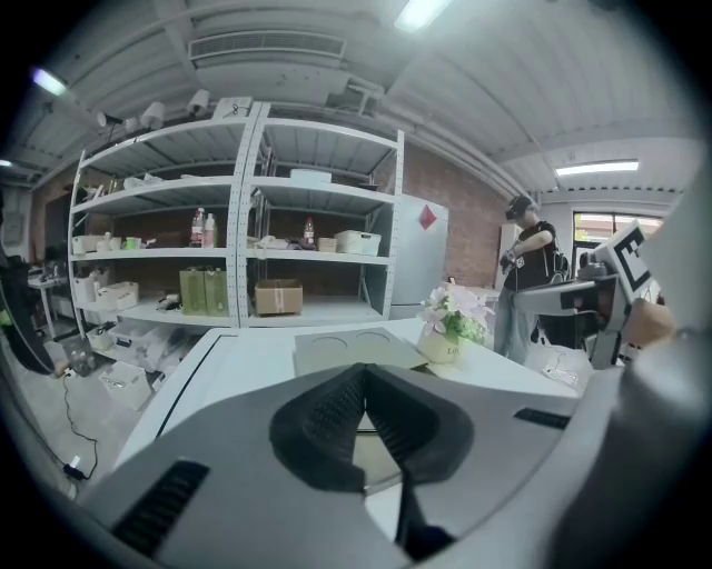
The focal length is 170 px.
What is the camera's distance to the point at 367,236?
1.069 m

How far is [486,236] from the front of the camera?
2341mm

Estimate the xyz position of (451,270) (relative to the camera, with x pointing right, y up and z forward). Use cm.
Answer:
(130.2, 20.5, 220.5)

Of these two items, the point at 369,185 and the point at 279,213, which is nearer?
the point at 369,185

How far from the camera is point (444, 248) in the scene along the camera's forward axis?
1331 mm

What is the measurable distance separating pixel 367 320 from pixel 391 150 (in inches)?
50.47

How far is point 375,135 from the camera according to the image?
1.547 m

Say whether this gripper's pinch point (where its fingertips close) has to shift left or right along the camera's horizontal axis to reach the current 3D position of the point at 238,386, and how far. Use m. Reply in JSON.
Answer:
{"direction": "left", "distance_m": 0.229}

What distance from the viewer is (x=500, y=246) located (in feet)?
8.121

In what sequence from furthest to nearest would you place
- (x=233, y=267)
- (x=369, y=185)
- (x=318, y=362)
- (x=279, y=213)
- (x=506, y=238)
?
(x=506, y=238) > (x=279, y=213) > (x=369, y=185) > (x=233, y=267) > (x=318, y=362)

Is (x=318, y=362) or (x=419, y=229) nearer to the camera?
(x=318, y=362)

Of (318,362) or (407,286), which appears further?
(407,286)

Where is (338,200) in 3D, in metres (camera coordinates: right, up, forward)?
(-0.149, 0.619, 1.147)

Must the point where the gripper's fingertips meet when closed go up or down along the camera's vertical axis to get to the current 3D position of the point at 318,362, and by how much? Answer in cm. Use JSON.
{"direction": "down", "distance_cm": 8.7}

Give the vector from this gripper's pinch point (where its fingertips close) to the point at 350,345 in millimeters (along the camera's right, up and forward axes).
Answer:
(-26, -79, 247)

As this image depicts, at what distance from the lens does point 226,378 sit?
0.824ft

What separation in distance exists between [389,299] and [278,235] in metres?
1.143

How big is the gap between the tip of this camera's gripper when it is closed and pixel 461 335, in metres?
0.304

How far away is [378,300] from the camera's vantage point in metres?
1.300

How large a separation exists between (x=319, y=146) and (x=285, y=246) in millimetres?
836

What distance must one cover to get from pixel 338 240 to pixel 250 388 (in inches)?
42.15

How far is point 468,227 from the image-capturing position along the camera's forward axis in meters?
2.178

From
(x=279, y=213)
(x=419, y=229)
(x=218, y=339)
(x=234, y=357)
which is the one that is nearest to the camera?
(x=234, y=357)

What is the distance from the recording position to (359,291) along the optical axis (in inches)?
67.35

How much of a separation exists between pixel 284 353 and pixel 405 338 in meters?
0.356

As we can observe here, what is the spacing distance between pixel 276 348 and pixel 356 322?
78.1 cm

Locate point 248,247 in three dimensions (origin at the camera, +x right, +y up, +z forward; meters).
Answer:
(-0.663, 0.227, 0.891)
